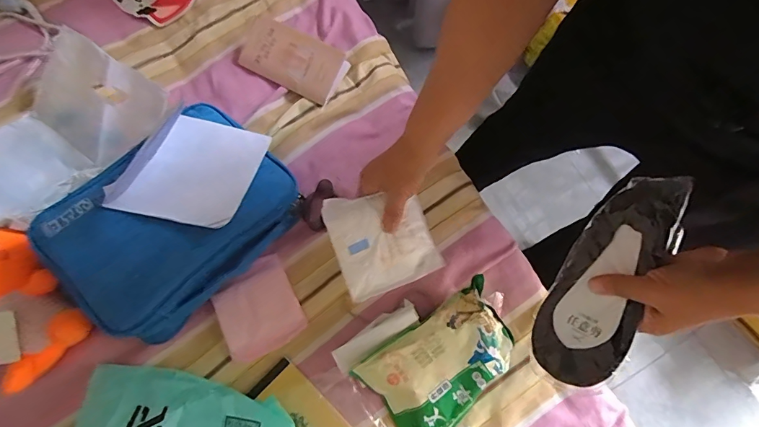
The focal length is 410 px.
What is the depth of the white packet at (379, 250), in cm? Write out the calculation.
Edges: (332, 197), (371, 298)
Real size ≈ 13.2 cm
Apparent size = √((371 − 332)² + (298 − 197)²) = 108 px
Distance from the camera = focal length × real size / apparent size = 410 × 13.2 / 108 = 50.1 cm
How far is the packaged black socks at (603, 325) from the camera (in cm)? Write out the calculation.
Edges: (662, 178), (560, 381)
Real size ≈ 22.3 cm
Apparent size = √((662 − 560)² + (381 − 178)²) = 227 px
Distance from the camera = focal length × real size / apparent size = 410 × 22.3 / 227 = 40.3 cm
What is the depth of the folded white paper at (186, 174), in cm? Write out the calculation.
Edges: (102, 206), (270, 139)
Real size ≈ 21.5 cm
Apparent size = √((270 − 102)² + (206 − 139)²) = 181 px
Distance from the camera = focal length × real size / apparent size = 410 × 21.5 / 181 = 48.7 cm
